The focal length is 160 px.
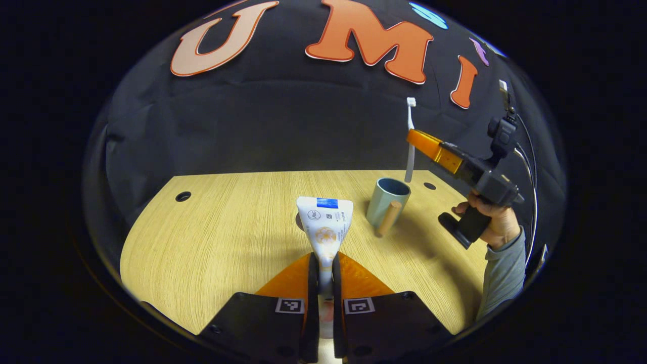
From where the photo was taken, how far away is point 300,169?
1.797ft

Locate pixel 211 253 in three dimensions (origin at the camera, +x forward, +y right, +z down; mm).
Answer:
(238, -223, 154)

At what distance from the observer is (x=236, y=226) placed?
320 mm

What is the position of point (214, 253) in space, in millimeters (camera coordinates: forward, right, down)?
(240, -218, 154)

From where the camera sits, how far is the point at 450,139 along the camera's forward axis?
1.779 feet

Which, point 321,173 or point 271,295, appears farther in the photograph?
point 321,173

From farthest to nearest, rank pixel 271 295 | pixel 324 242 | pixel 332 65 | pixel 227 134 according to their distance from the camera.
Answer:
1. pixel 227 134
2. pixel 332 65
3. pixel 324 242
4. pixel 271 295

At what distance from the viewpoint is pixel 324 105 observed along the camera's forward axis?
399 millimetres

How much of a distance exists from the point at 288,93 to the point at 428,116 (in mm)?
494

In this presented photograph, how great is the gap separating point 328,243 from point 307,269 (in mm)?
28

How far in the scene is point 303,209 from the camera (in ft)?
0.44

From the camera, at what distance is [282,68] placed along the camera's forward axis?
0.973 ft

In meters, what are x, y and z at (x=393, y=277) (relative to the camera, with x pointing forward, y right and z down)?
(0.234, 0.130, 0.195)

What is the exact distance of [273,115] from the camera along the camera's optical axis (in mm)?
393

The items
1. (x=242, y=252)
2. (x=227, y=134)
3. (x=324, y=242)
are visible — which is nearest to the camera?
(x=324, y=242)

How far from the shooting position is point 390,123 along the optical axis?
0.47 metres

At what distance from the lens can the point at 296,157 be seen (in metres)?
0.52

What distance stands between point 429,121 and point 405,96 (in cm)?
17.0

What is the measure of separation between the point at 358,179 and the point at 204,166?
550 millimetres

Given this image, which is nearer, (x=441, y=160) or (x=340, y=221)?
(x=340, y=221)

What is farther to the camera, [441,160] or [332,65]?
[332,65]

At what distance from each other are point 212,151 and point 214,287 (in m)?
0.45

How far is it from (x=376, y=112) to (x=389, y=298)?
51.2 centimetres
